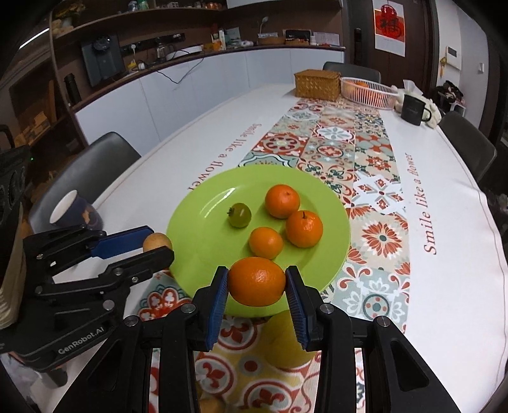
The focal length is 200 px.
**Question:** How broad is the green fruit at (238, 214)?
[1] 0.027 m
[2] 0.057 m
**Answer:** [1]

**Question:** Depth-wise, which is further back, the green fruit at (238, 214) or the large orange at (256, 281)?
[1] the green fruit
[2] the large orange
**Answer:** [1]

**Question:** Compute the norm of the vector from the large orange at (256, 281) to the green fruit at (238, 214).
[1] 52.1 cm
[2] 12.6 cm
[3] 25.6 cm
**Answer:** [2]

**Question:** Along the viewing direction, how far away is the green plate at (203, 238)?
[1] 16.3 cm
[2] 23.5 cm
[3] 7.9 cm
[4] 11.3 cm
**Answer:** [2]

